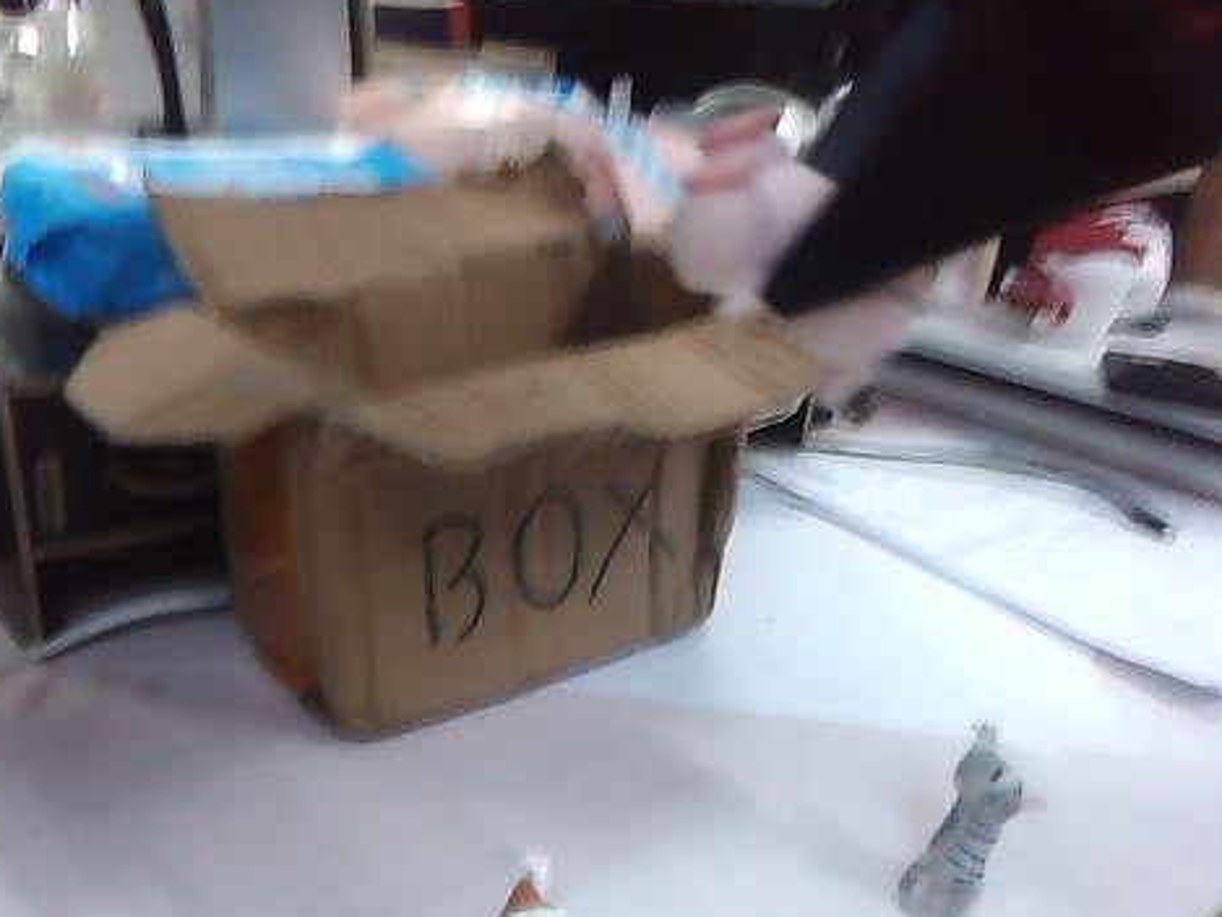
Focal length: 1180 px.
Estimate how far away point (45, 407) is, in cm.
42.7
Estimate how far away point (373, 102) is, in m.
0.650
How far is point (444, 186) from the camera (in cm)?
51.4
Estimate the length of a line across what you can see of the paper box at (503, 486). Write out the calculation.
Physical size ≈ 25.2 cm
Opposite edges: (178, 255), (694, 622)
Size in the image = √((694 − 178)² + (622 − 255)²) = 633 px
